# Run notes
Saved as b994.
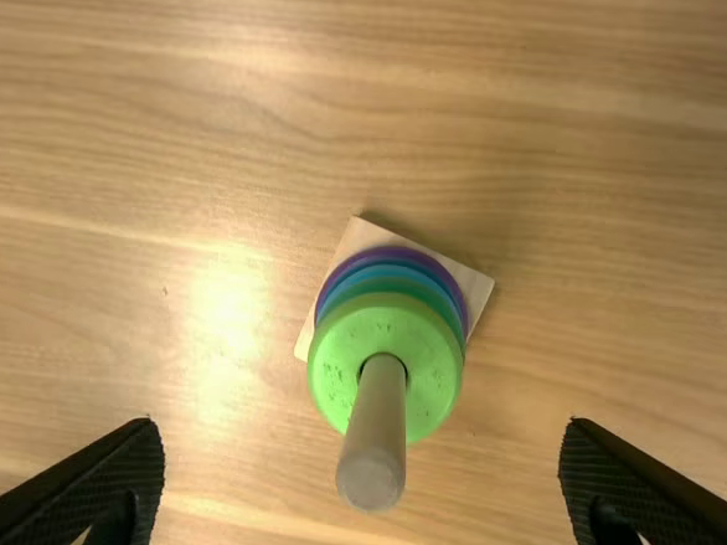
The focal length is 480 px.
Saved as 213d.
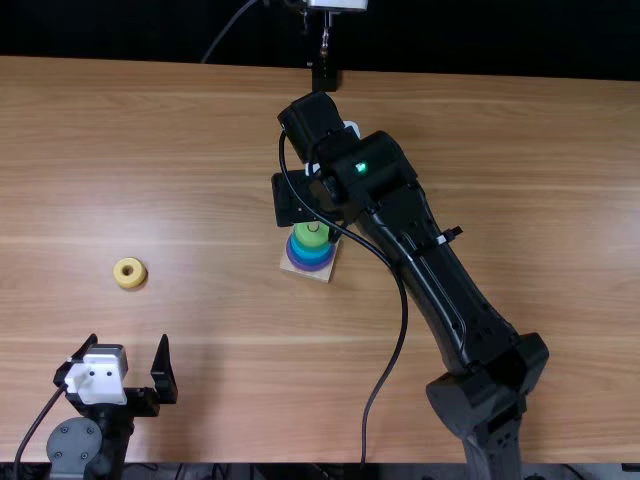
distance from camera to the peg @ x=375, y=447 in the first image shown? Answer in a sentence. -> The camera is separated from the peg @ x=375, y=447 in the first image shown by 3.7 inches.
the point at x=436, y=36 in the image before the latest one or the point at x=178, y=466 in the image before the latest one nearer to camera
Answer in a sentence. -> For the point at x=436, y=36 in the image before the latest one versus the point at x=178, y=466 in the image before the latest one, closer to the camera is the point at x=436, y=36 in the image before the latest one.
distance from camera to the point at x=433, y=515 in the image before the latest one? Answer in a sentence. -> From where the picture was taken, the point at x=433, y=515 in the image before the latest one is about 11.4 inches away.
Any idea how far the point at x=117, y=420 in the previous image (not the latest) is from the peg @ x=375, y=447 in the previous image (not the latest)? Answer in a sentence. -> The actual distance between the point at x=117, y=420 in the previous image (not the latest) and the peg @ x=375, y=447 in the previous image (not the latest) is close to 10.4 inches.
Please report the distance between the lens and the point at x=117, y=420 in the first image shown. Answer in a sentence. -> The distance from the camera to the point at x=117, y=420 in the first image shown is 11.8 inches.
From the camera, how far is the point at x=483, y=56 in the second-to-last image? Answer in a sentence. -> The point at x=483, y=56 in the second-to-last image lies at roughly 10.1 inches from the camera.
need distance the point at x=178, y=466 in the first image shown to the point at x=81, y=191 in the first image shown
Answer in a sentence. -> The point at x=178, y=466 in the first image shown and the point at x=81, y=191 in the first image shown sit about 7.0 inches from each other.
